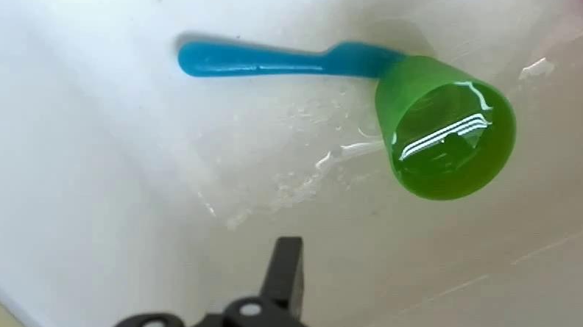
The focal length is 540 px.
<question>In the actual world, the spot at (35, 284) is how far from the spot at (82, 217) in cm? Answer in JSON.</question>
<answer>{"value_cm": 5.2}</answer>
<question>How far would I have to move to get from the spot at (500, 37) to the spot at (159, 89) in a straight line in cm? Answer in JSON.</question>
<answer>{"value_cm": 23.3}</answer>
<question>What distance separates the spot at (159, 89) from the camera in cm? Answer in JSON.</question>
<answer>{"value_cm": 36.9}</answer>
